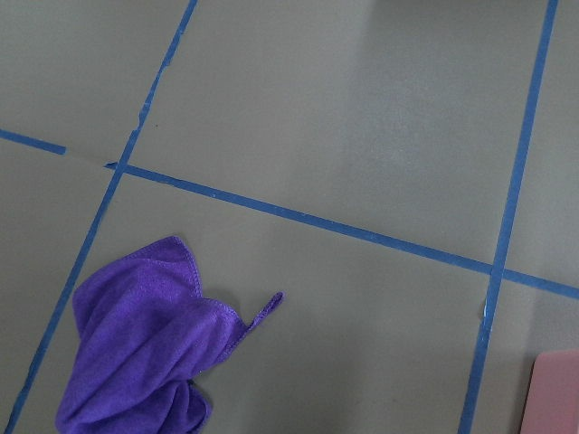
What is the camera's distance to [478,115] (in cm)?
42.6

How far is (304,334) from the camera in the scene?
39.2 cm

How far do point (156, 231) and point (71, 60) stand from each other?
0.805ft

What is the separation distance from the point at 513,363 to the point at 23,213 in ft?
1.676

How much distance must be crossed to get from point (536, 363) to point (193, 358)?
0.980 feet

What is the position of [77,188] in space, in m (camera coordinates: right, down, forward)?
(-0.232, -0.030, 0.455)

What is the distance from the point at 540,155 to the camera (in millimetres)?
409

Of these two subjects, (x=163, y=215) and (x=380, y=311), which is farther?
(x=163, y=215)

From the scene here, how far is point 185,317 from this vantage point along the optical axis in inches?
14.94

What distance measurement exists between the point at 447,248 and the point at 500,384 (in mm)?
126

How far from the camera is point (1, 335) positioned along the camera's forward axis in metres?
0.423

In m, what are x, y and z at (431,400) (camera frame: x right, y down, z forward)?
(0.123, 0.163, 0.366)

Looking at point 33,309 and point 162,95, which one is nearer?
point 33,309

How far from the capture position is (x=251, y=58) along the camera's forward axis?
47.2 centimetres

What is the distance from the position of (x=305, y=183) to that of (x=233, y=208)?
0.255 feet

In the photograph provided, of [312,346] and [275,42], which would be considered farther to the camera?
[275,42]

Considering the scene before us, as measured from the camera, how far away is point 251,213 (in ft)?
1.400

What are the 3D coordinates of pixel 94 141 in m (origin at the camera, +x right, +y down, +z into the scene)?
(-0.219, -0.083, 0.467)

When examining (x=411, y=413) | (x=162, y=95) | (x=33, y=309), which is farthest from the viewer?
(x=162, y=95)

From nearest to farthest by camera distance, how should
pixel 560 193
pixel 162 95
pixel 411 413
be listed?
pixel 411 413 → pixel 560 193 → pixel 162 95

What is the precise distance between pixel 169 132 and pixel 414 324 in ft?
1.054

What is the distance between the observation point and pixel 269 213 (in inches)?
16.72

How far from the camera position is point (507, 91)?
1.407 ft
